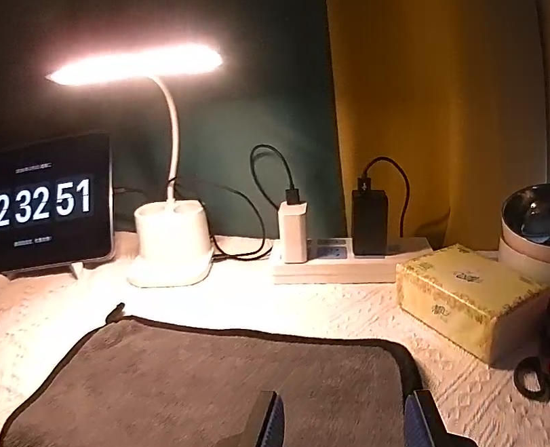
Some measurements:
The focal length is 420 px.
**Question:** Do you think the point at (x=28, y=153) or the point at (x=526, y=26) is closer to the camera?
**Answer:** point at (x=526, y=26)

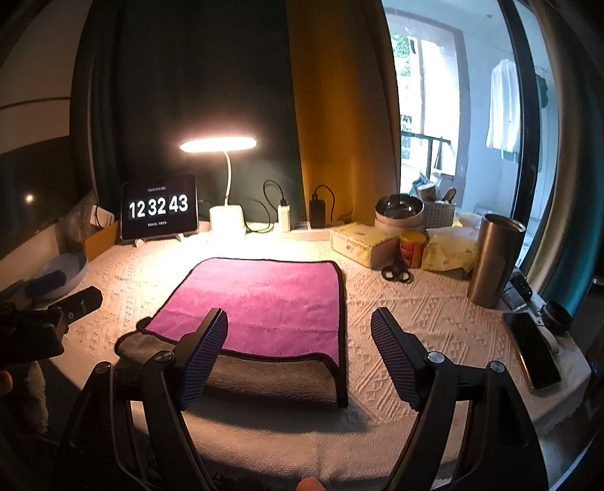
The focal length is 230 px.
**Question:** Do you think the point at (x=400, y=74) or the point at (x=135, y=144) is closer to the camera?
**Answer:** point at (x=135, y=144)

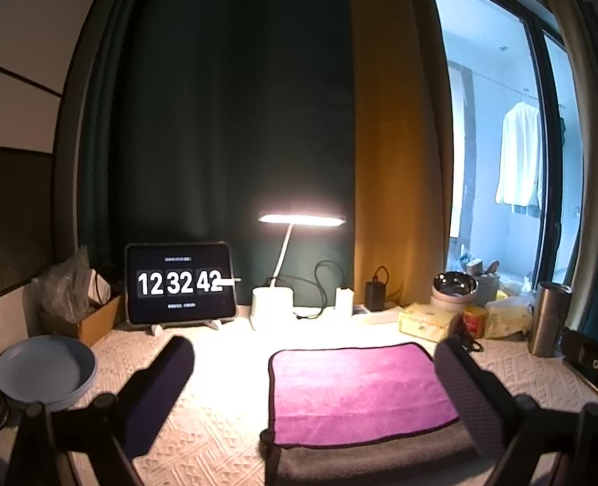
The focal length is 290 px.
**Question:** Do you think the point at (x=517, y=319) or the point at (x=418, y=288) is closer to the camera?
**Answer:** point at (x=517, y=319)

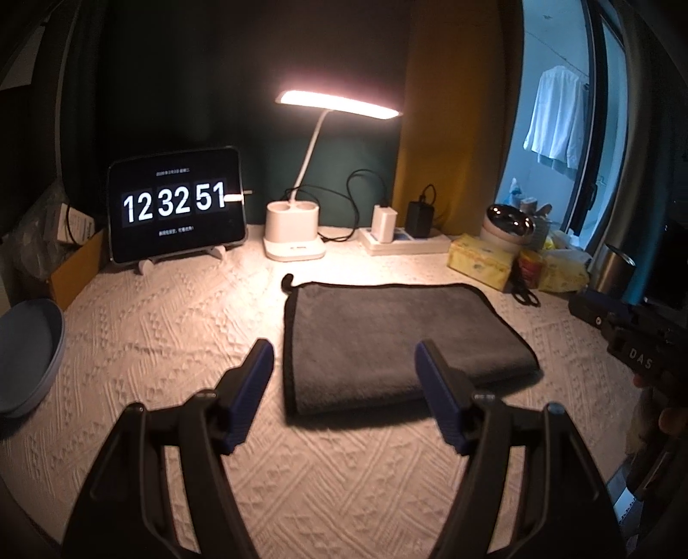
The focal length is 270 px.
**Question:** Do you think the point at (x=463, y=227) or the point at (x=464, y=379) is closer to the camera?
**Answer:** point at (x=464, y=379)

